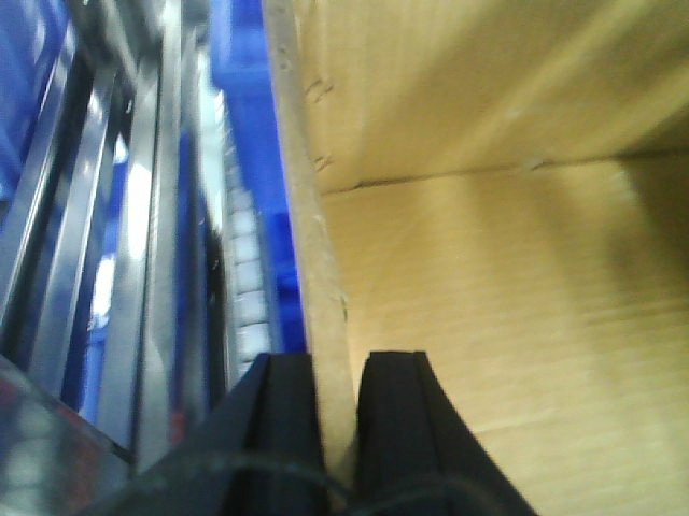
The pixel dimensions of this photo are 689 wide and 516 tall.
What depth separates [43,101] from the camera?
0.629 m

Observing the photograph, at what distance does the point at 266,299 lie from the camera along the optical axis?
0.479m

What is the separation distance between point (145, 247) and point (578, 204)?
0.357 meters

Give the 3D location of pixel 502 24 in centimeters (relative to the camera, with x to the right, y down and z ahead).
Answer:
(7.8, -9.6, 24.5)

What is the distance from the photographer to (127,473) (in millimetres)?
346

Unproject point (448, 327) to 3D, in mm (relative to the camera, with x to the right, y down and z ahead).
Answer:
(65, 52, 297)

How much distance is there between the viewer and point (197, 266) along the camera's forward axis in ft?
1.570

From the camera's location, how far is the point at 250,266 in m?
0.504

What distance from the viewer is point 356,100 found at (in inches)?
10.80

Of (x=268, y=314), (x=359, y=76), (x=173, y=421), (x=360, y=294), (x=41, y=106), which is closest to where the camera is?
(x=359, y=76)

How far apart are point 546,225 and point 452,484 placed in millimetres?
293

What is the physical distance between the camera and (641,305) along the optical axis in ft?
1.024

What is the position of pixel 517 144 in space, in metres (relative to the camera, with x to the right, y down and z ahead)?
(0.114, -0.055, 0.328)

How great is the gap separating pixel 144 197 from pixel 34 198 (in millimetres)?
108

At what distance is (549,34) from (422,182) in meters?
0.116

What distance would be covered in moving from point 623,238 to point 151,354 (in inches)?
13.66

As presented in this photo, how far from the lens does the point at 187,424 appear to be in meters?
0.400

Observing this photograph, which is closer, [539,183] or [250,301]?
[539,183]

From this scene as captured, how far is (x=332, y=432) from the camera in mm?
90

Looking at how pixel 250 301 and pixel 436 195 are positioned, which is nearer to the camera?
pixel 436 195

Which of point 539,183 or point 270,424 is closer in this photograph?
point 270,424

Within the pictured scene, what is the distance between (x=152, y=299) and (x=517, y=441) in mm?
306

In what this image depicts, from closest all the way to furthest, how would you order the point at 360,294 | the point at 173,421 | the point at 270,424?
the point at 270,424, the point at 360,294, the point at 173,421
